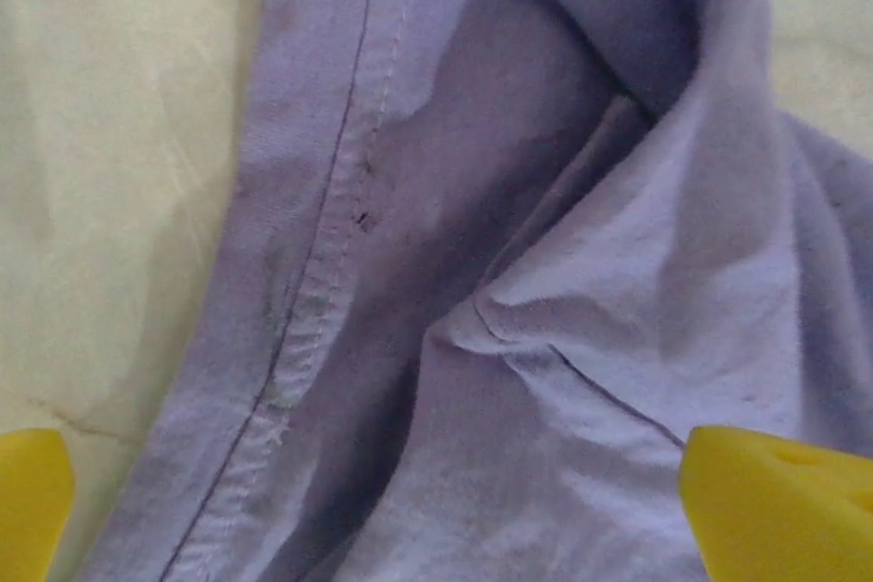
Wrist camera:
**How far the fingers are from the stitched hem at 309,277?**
Roughly 3.2 centimeters.

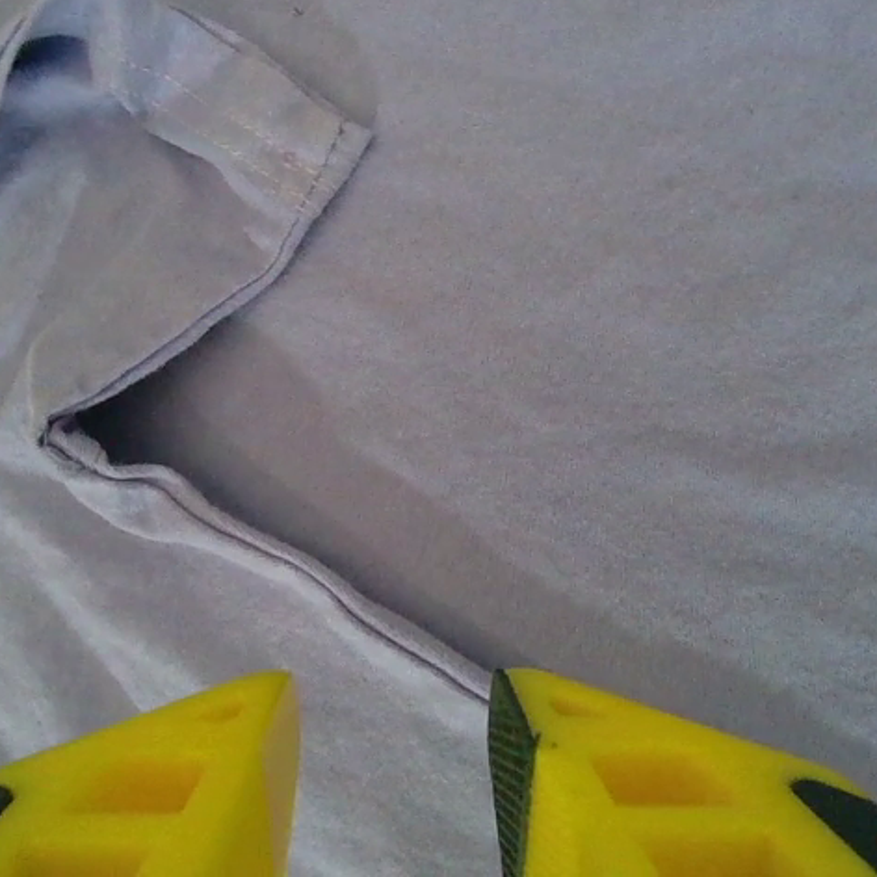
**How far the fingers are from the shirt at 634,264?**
Roughly 8.7 centimeters.

